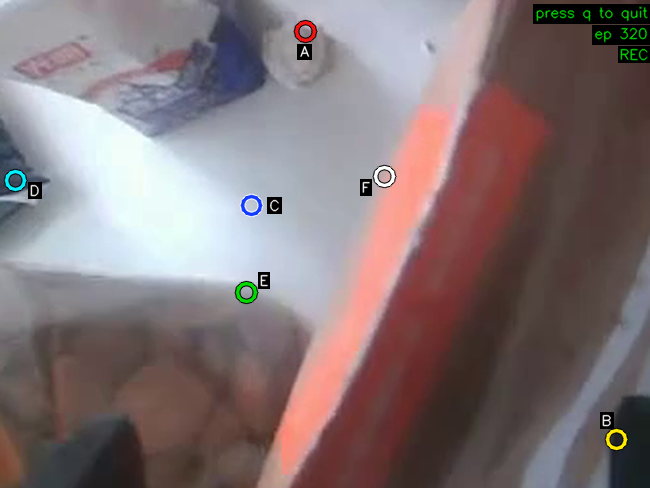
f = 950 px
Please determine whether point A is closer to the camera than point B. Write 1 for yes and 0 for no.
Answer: 0
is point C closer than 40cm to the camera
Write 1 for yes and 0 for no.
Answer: 1
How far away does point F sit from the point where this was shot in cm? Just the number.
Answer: 28
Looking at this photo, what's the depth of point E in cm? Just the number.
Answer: 27
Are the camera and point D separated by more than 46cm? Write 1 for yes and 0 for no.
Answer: 0
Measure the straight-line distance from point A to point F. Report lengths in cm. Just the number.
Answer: 5
